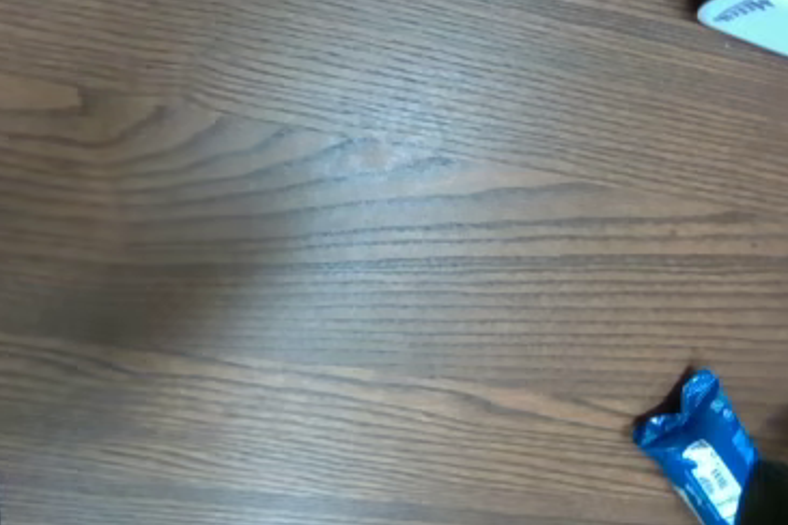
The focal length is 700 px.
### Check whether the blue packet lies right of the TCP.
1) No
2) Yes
2

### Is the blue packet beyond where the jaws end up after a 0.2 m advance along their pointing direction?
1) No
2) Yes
2

